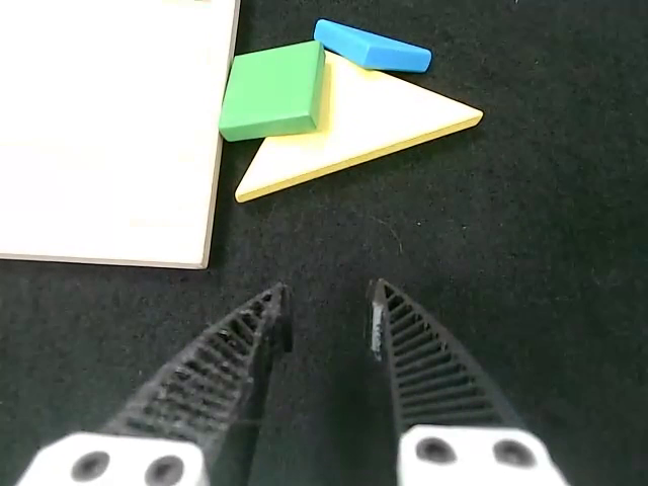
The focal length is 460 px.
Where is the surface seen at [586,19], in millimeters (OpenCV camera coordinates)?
(114, -92, 196)

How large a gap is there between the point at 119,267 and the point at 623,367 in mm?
175

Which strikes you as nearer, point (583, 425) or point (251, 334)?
point (251, 334)

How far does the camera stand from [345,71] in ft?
0.59

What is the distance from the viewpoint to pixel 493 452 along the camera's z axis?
0.08m

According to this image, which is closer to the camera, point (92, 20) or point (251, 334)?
point (251, 334)

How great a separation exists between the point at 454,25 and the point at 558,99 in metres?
0.05

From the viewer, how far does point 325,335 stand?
158 millimetres

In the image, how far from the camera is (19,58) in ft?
0.57

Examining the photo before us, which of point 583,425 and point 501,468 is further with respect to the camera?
point 583,425

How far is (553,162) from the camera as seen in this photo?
0.587ft

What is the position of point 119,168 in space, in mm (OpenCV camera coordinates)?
(-70, -24, 164)

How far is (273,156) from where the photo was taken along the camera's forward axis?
0.17m

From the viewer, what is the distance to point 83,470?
74 mm

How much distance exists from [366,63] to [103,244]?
0.12 meters

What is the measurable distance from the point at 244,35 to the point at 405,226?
0.10 meters

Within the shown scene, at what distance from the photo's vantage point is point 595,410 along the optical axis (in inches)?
6.05

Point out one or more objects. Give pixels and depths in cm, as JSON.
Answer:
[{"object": "blue parallelogram", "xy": [373, 47], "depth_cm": 17.3}, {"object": "large pale yellow triangle", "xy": [370, 127], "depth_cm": 17.5}]
